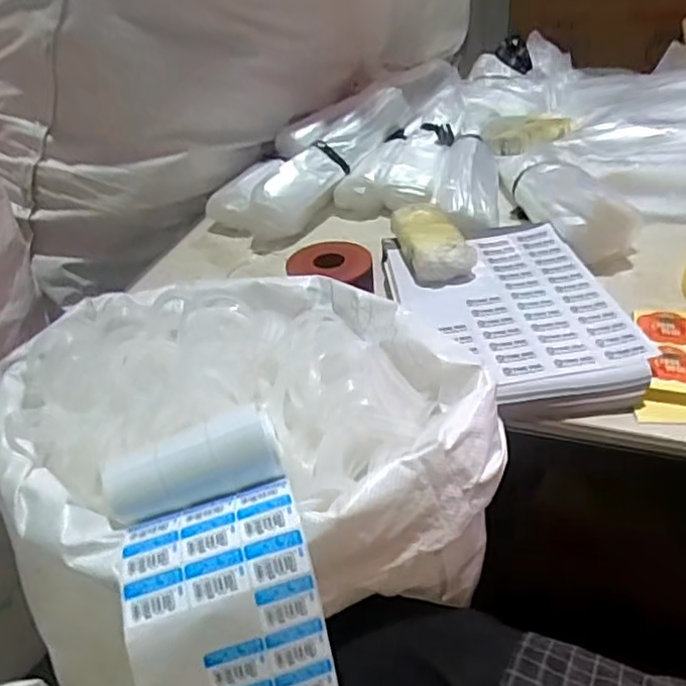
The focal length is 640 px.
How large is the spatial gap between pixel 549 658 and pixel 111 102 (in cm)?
90.3

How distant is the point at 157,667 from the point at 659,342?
521mm

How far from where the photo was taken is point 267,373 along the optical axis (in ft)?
1.820

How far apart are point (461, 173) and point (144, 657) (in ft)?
2.391

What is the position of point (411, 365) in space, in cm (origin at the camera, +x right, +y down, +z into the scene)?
(5.6, 1.9, 52.3)

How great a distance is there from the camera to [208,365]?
51.3cm

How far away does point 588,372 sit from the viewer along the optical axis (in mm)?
574

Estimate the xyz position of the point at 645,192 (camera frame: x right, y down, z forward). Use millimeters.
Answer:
(395, -197, 836)

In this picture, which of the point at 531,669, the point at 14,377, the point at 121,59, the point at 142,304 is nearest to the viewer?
the point at 531,669

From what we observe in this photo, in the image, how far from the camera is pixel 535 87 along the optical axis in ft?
3.749

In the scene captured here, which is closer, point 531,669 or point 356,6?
point 531,669

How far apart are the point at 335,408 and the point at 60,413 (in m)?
0.233

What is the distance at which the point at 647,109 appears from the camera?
0.990 m

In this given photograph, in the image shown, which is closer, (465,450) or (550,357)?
(465,450)

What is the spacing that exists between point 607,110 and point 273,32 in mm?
537

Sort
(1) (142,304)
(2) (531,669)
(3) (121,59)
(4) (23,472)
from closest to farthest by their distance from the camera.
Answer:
(2) (531,669) < (4) (23,472) < (1) (142,304) < (3) (121,59)

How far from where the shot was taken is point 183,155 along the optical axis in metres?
1.005

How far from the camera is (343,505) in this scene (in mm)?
393

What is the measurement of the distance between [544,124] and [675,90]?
0.217 m

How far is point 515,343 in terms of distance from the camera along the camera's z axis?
611 mm

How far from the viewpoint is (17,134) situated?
93.8cm

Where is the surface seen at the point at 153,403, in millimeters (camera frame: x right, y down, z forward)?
(-153, 49, 518)
